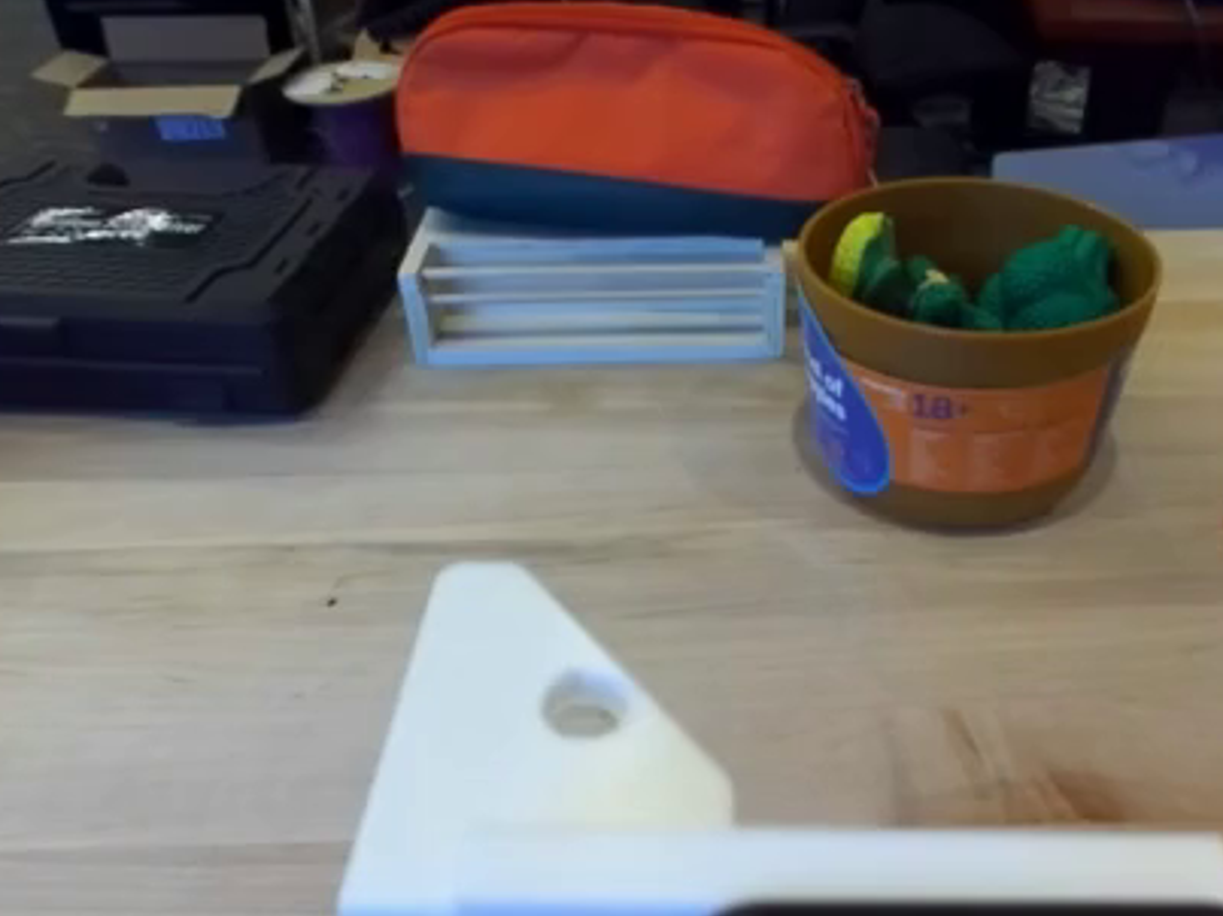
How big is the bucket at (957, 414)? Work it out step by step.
True size ~ 12.0 cm
Edges: (805, 353), (1130, 353)
Apparent size = 1130 - 805 = 325 px
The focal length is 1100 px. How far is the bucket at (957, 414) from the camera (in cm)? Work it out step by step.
Distance from the camera = focal length * true size / apparent size = 1100 * 12.0 / 325 = 40.6 cm
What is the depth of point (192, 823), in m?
0.342
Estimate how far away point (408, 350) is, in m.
0.570
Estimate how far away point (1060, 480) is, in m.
0.440
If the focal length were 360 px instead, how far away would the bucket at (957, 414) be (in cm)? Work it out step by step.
Distance from the camera = focal length * true size / apparent size = 360 * 12.0 / 325 = 13.3 cm
